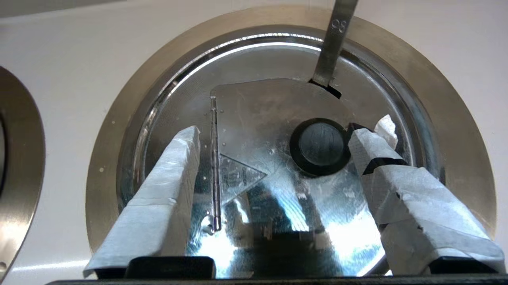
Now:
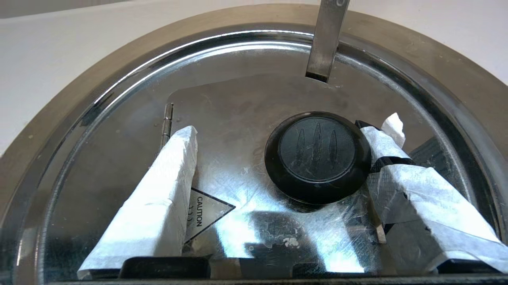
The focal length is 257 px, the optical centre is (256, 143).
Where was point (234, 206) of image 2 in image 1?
[266, 174]
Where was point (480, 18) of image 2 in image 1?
[450, 26]
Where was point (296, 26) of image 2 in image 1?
[307, 30]
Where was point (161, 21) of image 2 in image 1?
[193, 18]
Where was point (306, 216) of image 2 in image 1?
[311, 181]
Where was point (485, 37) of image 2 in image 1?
[450, 43]
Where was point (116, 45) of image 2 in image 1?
[158, 41]
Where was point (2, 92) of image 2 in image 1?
[77, 84]
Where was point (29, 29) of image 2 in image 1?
[80, 22]
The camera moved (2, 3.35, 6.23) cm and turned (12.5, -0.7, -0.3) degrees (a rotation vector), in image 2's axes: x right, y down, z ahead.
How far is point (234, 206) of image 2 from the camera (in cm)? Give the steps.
Same point in image 1: (266, 174)
Lens distortion: small
Without the rotation = (266, 174) rotated by (-12.5, 0.7, 0.3) degrees = (269, 233)
Disparity in x = 269 − 234 = 35 px
Pixels from centre = 269 − 256 = 13 px
Depth = (focal length × move right − pixels from centre × move ahead) / disparity = (257 × 2 − 13 × 6.23) / 35 = (514 − 80.99) / 35 = 433.01 / 35 = 12.4 cm
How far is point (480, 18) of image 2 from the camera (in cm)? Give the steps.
Same point in image 1: (450, 26)
Lens distortion: small
Without the rotation = (450, 26) rotated by (-12.5, 0.7, 0.3) degrees = (442, 89)
Disparity in y = 89 − 18 = 71 px
Pixels from centre = 89 − 143 = -54 px
Depth = (focal length × move down − pixels from centre × move ahead) / disparity = (257 × 3.35 − (-54) × 6.23) / 71 = (860.95 − (-336.42)) / 71 = 1197.37 / 71 = 16.9 cm
